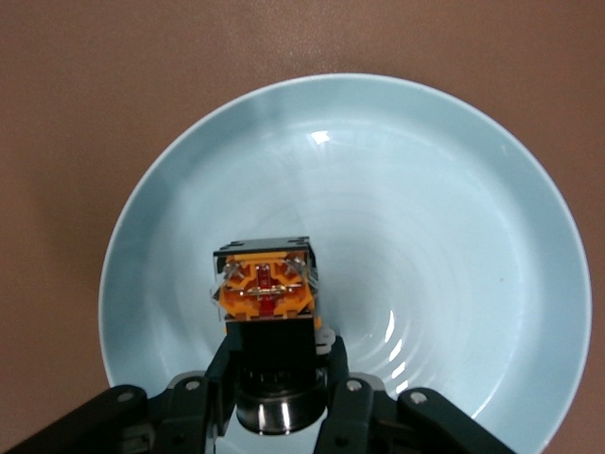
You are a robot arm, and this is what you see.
Would you say the surface at x=137, y=24 sits under 7 cm away from the camera? (Y/N)

N

Taking the orange switch at x=265, y=288 as the reference, how far behind it is the surface at x=442, y=224 in depth?

The surface at x=442, y=224 is farther from the camera than the orange switch at x=265, y=288 by 2.2 cm.

distance from camera to the surface at x=218, y=223?

The z-distance from the camera to the surface at x=218, y=223 is 14.9 cm.

Out of the surface at x=232, y=337 and the surface at x=454, y=419, which one is the farther away?

Checking the surface at x=232, y=337 against the surface at x=454, y=419, the farther from the camera turns out to be the surface at x=232, y=337.

What distance separates the surface at x=167, y=113 from the camera?

The depth of the surface at x=167, y=113 is 14.8 cm.

Checking: how far is the surface at x=257, y=305 from my camera right now?

Looking through the camera, the surface at x=257, y=305 is about 12.6 cm away.

